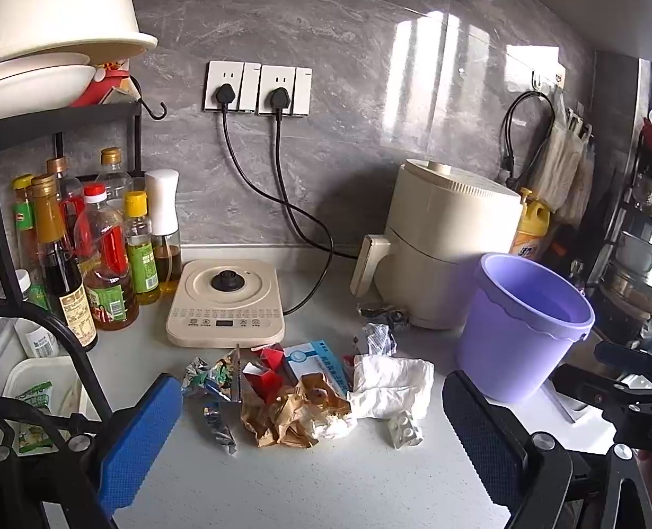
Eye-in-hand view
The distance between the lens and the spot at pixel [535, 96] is 61.5cm.
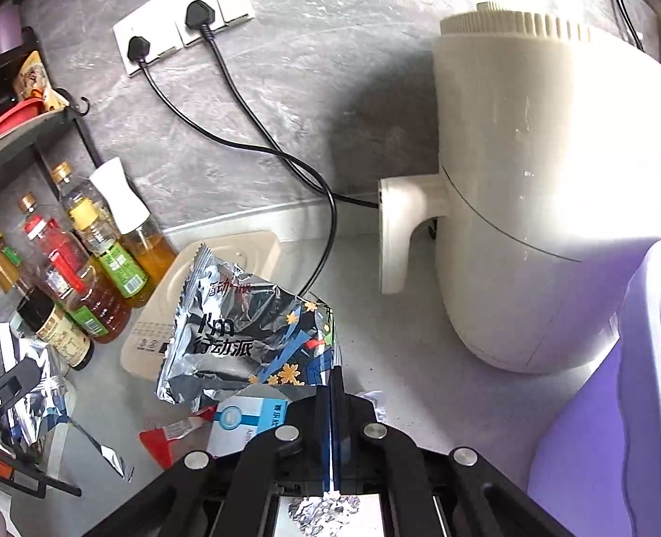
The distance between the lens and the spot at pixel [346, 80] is 26.9cm.
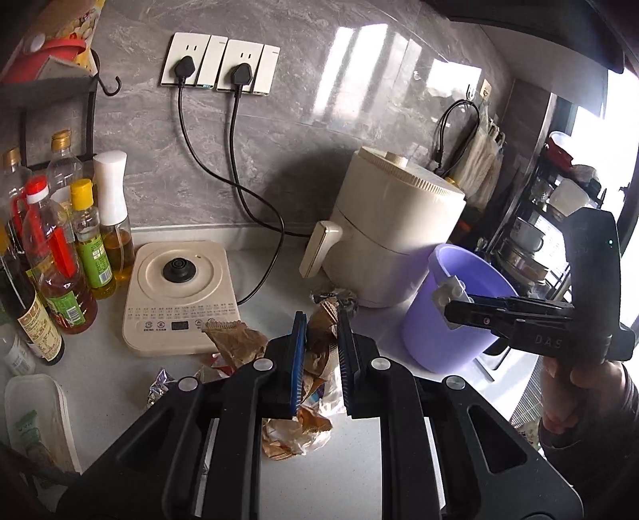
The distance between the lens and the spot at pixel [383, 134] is 49.2cm.
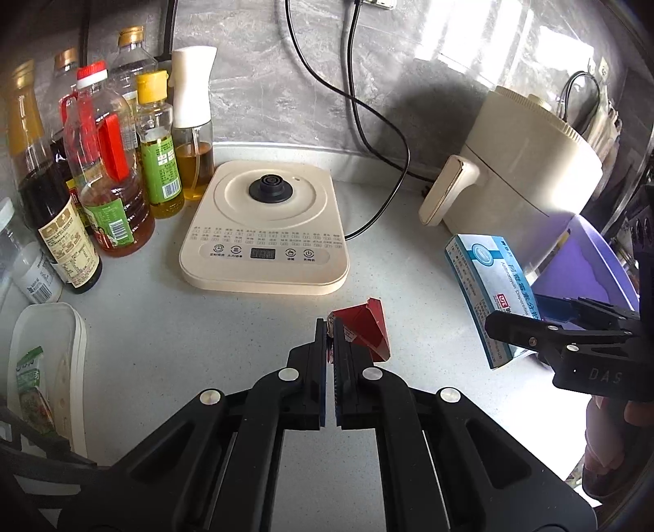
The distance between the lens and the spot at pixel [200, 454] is 4.3cm.
